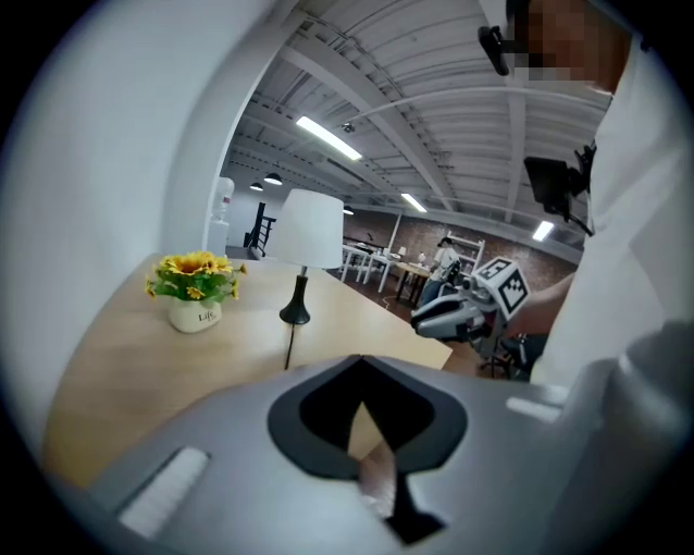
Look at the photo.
The surface at (x=299, y=287) and the surface at (x=426, y=356) sit about 0.46m from each other.
The real-world distance between the surface at (x=451, y=139) and the surface at (x=351, y=185) is approximately 3.48m.
Measured from the camera, the surface at (x=351, y=185) is 4.90m away.
